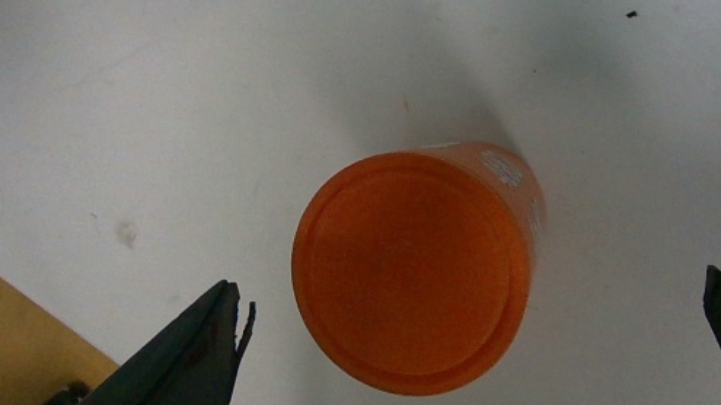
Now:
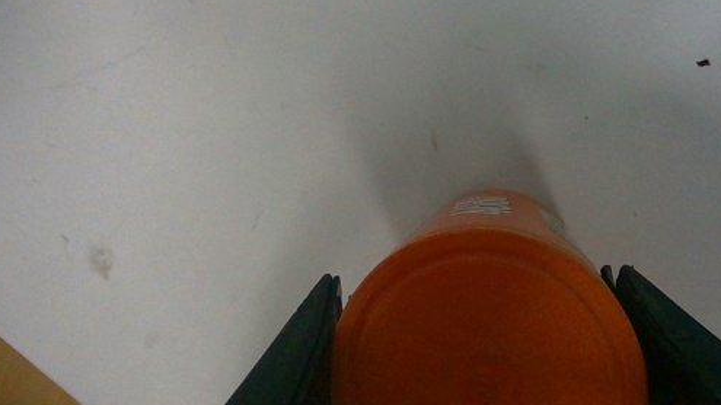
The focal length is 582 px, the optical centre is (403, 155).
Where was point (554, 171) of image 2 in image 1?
[510, 120]
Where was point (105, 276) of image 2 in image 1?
[130, 246]
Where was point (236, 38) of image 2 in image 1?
[230, 27]
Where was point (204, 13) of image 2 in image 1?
[202, 8]
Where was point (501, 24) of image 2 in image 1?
out of view
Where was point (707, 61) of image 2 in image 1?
[634, 13]
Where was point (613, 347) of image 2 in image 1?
moved
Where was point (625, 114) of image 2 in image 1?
[567, 65]
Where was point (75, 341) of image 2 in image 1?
[107, 306]
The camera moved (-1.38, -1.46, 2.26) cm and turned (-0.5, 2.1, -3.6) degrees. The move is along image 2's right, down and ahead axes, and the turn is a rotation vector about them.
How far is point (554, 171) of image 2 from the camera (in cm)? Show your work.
Match in image 1: (510, 120)
Lens distortion: small
With the camera's turn undone = (510, 120) rotated by (0.5, -2.1, 3.6) degrees = (490, 121)
Shift in x = 490 - 554 = -64 px
Pixels from centre = 490 - 403 = 87 px
Depth = (focal length × move right - pixels from centre × move ahead) / shift = (582 × (-1.38) - 87 × 2.26) / (-64) = (-803.16 - 196.62) / (-64) = -999.78 / (-64) = 15.6 cm
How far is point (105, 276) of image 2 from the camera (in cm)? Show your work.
Match in image 1: (130, 246)
Lens distortion: small
With the camera's turn undone = (130, 246) rotated by (0.5, -2.1, 3.6) degrees = (99, 224)
Shift in y = 224 - 276 = -52 px
Pixels from centre = 224 - 155 = 69 px
Depth = (focal length × move down - pixels from centre × move ahead) / shift = (582 × (-1.46) - 69 × 2.26) / (-52) = (-849.72 - 155.94) / (-52) = -1005.66 / (-52) = 19.3 cm
